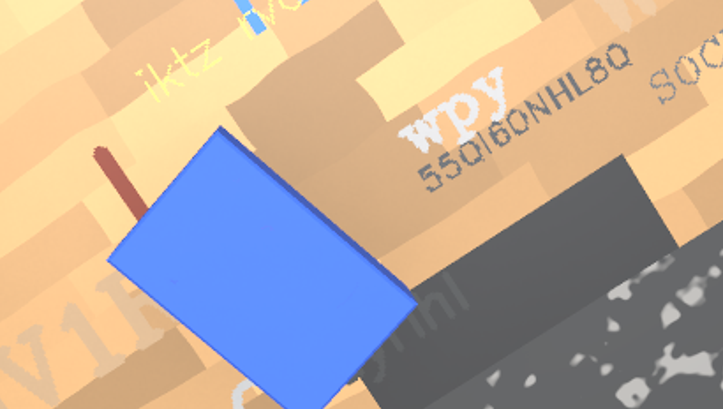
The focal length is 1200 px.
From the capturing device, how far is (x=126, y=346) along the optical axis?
0.224 metres

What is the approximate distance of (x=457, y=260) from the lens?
22.8 cm

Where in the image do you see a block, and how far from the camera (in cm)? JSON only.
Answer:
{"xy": [263, 277], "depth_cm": 20.6}

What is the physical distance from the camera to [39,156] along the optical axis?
21.9 cm

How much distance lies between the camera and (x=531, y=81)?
0.737 ft

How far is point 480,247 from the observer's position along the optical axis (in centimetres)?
22.8

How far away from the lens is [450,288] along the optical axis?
228 millimetres

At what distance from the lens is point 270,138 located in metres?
0.222

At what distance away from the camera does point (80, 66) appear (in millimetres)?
217

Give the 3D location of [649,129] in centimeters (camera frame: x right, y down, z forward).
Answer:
(5.3, -1.4, 22.8)
